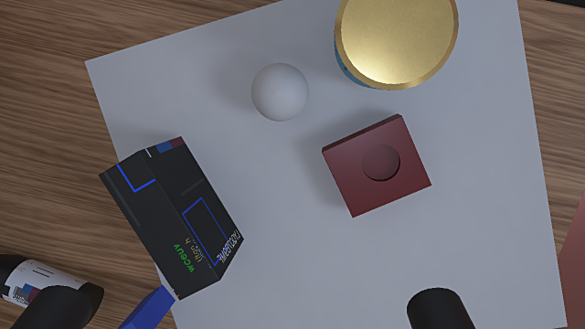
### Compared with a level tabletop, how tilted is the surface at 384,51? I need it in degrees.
approximately 0 deg

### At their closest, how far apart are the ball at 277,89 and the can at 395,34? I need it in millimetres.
approximately 30mm

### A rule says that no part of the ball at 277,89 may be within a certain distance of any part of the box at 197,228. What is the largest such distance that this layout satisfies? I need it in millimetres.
approximately 83mm

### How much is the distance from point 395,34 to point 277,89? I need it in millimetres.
approximately 106mm

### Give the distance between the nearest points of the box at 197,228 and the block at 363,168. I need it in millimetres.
approximately 110mm

